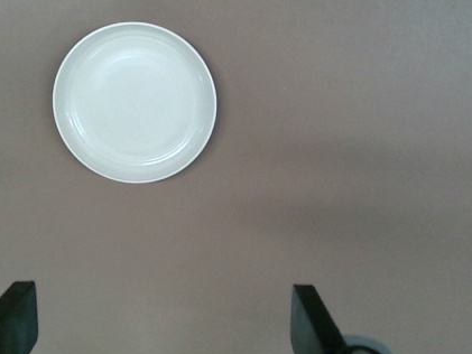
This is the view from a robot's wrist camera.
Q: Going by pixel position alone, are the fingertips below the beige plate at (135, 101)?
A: Yes
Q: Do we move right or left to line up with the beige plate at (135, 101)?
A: Left
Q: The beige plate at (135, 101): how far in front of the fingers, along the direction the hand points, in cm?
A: 39.3 cm
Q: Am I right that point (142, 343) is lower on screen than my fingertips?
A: Yes
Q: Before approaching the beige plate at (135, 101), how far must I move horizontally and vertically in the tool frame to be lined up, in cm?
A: Left by 6.3 cm / up by 5.9 cm
